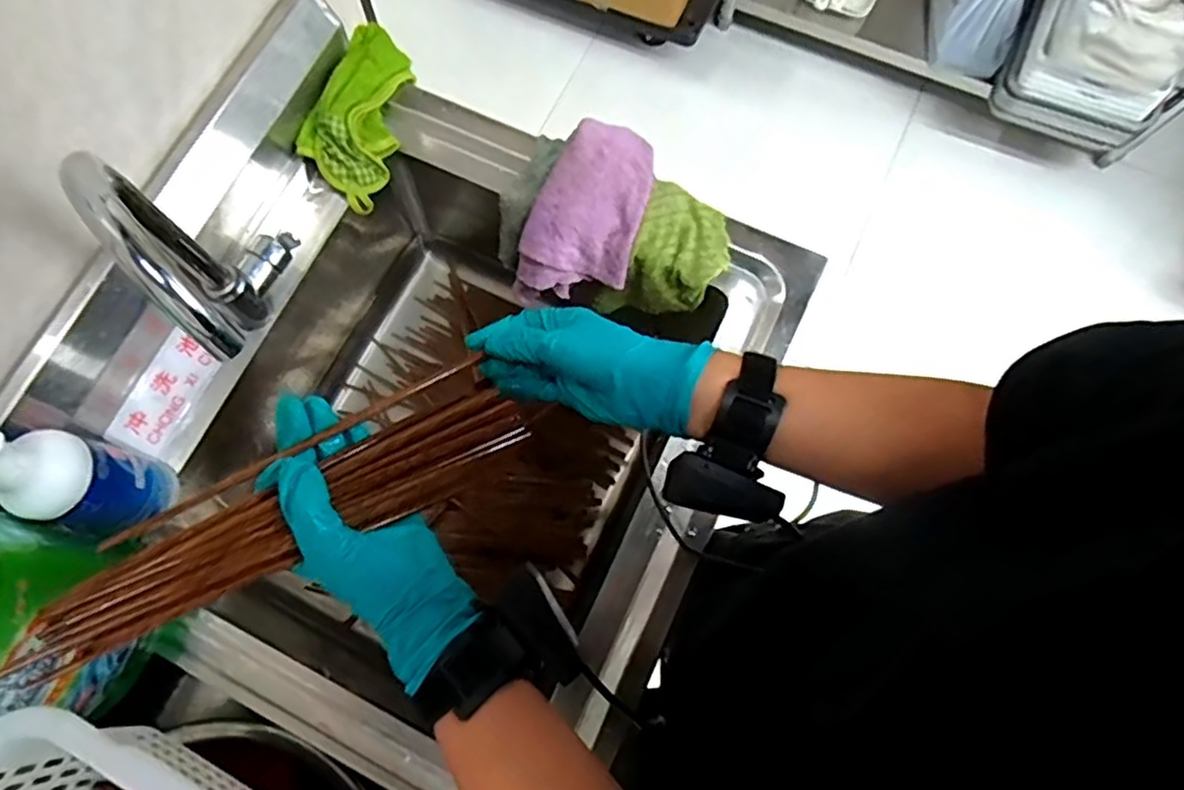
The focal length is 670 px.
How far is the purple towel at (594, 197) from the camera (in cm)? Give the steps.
Opposite edges: (611, 123), (560, 299)
Real size ≈ 19.9 cm
Size in pixels = sqrt((611 - 560)^2 + (299 - 123)^2) = 183 px
Distance from the camera = focal length * real size / size in pixels = 670 * 19.9 / 183 = 72.9 cm
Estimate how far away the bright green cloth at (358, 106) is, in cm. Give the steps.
Opposite edges: (402, 51), (329, 185)
Real size ≈ 16.6 cm
Size in pixels = sqrt((402 - 329)^2 + (185 - 51)^2) = 153 px
Distance from the camera = focal length * real size / size in pixels = 670 * 16.6 / 153 = 72.7 cm
